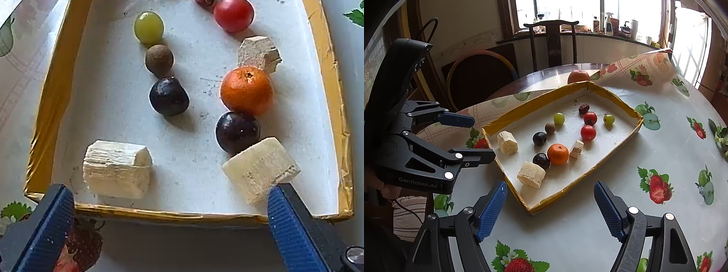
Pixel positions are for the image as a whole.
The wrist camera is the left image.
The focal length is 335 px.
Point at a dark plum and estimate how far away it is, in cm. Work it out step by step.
Pixel: (237, 132)
Endpoints: (217, 141), (256, 119)
Size in pixels = √((256 − 217)² + (141 − 119)²) = 45 px
True size ≈ 2.8 cm
Distance from the camera = focal length × true size / size in pixels = 335 × 2.8 / 45 = 20.8 cm
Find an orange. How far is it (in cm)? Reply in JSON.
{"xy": [247, 90], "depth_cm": 20.6}
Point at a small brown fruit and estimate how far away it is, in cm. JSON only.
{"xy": [158, 59], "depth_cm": 23.6}
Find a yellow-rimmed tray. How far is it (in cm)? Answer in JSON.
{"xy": [328, 49], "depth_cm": 21.7}
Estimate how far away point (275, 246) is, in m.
0.185
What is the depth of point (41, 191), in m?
0.176
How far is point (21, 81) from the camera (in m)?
0.253
